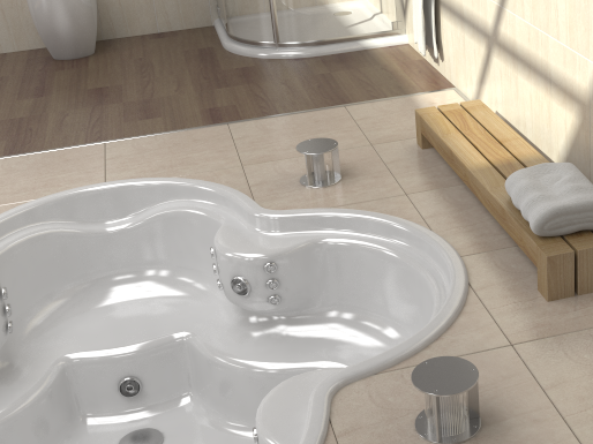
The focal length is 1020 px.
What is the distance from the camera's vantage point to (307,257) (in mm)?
3355

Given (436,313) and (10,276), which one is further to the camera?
(10,276)

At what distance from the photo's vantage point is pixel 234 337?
3.52 m

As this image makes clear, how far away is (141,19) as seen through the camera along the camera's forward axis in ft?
18.9

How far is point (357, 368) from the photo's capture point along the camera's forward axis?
253cm

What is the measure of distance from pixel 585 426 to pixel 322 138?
5.56 ft

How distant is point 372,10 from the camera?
200 inches

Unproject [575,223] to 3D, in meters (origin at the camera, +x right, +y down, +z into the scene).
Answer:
(0.76, 0.01, 2.74)

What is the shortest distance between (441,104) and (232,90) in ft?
3.34

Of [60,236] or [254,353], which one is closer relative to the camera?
[254,353]

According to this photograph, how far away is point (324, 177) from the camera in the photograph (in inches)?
142

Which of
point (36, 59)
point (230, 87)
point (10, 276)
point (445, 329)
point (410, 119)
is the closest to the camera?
point (445, 329)

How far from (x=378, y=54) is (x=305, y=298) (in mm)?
1964

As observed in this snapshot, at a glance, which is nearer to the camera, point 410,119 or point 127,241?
point 127,241

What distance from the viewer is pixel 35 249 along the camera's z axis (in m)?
3.68

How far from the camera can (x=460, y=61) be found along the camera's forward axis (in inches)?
169

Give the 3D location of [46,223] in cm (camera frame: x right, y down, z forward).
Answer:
(-88, 0, 374)

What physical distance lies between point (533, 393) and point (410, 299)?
872mm

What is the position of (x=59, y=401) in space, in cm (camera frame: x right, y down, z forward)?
(-77, 58, 349)

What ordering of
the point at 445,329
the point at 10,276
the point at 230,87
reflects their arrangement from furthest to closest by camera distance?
the point at 230,87 → the point at 10,276 → the point at 445,329

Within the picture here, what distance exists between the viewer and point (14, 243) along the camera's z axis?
3606 millimetres

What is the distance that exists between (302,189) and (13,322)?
1.08 m

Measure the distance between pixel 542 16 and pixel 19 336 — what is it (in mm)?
2069
